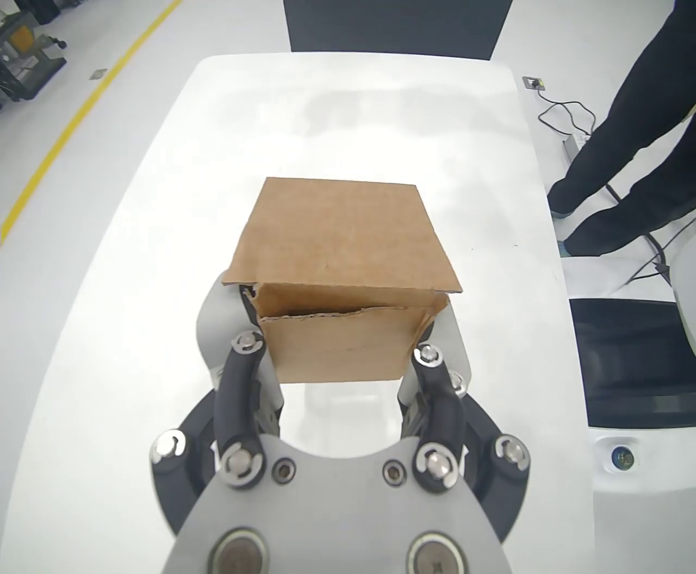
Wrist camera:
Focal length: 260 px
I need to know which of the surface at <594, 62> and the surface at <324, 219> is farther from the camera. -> surface at <594, 62>
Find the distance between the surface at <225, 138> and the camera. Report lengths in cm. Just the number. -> 40.3
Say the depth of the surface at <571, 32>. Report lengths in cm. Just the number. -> 174.4
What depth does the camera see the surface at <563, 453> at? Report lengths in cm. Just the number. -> 22.4
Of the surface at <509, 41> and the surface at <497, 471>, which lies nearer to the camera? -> surface at <497, 471>
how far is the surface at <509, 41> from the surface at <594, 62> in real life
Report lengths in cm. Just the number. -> 62.3
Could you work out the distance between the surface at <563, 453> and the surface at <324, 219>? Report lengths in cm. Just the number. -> 30.2
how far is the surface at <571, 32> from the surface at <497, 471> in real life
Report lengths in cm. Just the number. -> 321.3
